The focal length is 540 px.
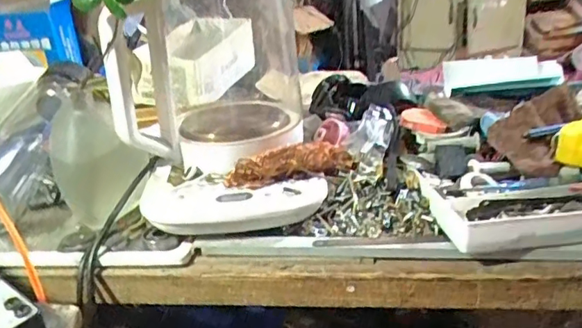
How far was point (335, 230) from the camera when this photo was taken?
0.468 metres

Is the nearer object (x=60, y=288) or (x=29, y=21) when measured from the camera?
(x=60, y=288)

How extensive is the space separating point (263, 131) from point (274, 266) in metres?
0.146

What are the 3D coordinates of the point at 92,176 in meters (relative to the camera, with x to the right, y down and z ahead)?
(-0.182, 0.011, 0.499)

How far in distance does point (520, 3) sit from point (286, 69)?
2274 mm

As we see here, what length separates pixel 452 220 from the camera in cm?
42.5

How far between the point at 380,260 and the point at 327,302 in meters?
0.055

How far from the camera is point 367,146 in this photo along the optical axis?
52.1cm

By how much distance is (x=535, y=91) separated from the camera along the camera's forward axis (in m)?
0.570

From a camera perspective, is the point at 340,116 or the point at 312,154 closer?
the point at 312,154

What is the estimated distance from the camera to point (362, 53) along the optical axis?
2.227m

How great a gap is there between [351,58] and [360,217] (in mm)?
1704

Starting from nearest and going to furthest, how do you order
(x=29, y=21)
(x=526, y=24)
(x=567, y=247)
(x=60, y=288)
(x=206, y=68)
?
(x=567, y=247) → (x=60, y=288) → (x=206, y=68) → (x=29, y=21) → (x=526, y=24)

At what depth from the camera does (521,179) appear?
469 millimetres

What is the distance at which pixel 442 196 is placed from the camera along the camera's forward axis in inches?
17.72

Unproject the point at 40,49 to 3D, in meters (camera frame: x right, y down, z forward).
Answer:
(-0.416, -0.190, 0.903)

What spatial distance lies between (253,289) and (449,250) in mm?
161

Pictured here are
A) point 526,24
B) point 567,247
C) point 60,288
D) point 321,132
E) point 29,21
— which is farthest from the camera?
point 526,24

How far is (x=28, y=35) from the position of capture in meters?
0.897

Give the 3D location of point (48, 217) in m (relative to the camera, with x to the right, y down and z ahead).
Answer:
(-0.248, 0.054, 0.556)

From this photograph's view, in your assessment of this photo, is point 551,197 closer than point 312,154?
Yes

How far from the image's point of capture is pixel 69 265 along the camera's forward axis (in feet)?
1.559

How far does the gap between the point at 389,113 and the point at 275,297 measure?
0.723 ft
